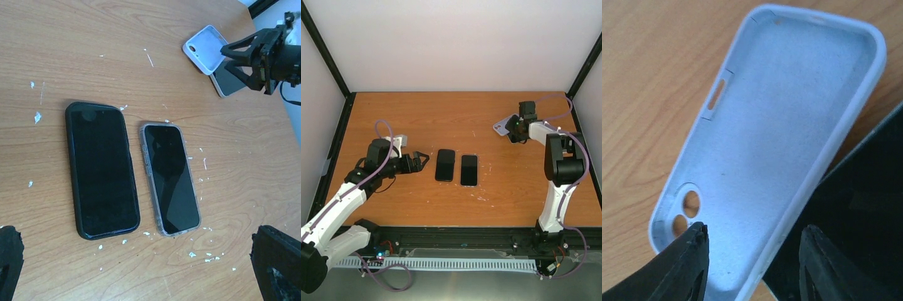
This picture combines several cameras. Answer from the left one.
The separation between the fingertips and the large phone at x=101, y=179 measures 18 cm.
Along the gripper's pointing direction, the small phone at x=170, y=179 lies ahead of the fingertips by 22 cm.
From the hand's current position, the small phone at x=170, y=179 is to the right.
